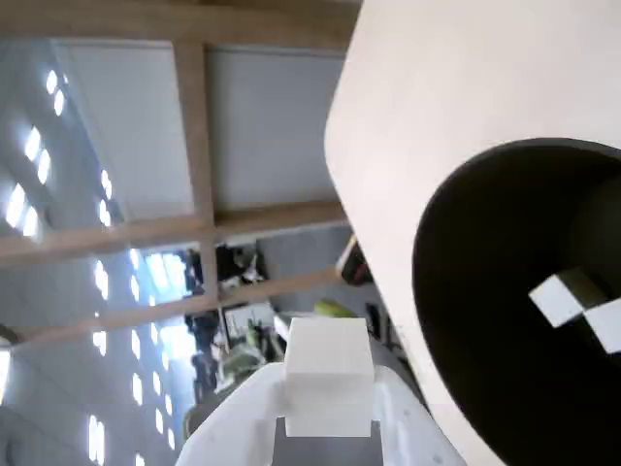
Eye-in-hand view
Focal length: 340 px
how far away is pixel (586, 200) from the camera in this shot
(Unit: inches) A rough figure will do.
7 in, roughly.
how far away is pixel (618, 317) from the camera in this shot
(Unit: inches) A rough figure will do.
6 in, roughly.
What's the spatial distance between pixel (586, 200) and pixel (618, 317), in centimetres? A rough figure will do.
Somewhere around 6 cm.
